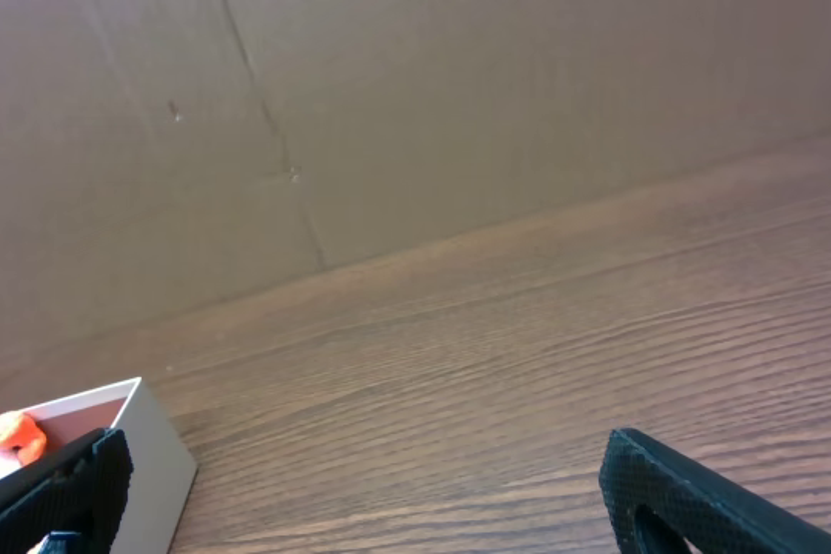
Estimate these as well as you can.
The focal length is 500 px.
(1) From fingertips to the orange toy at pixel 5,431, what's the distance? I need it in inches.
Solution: 13.8 in.
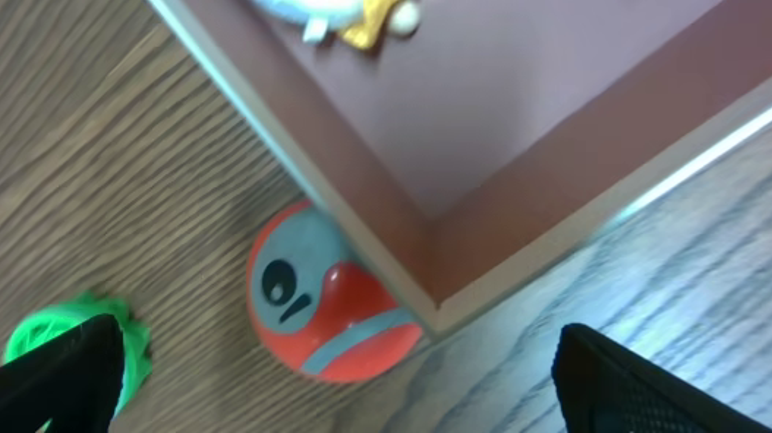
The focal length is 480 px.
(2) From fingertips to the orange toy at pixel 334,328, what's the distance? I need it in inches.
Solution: 1.2 in.
